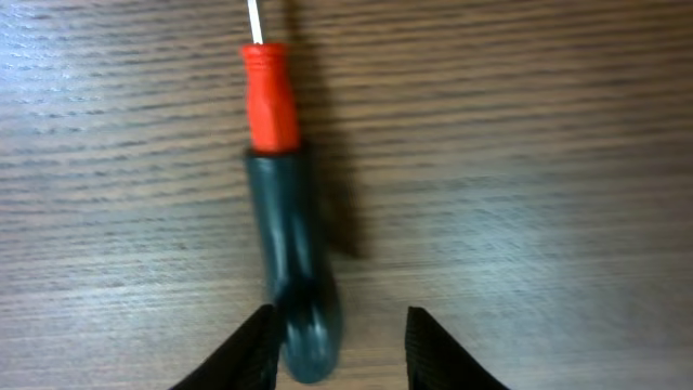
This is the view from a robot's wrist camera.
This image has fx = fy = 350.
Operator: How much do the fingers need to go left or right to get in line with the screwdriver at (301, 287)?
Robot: 1.1cm to the left.
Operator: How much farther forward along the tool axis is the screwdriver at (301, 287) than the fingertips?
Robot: 0.5cm.
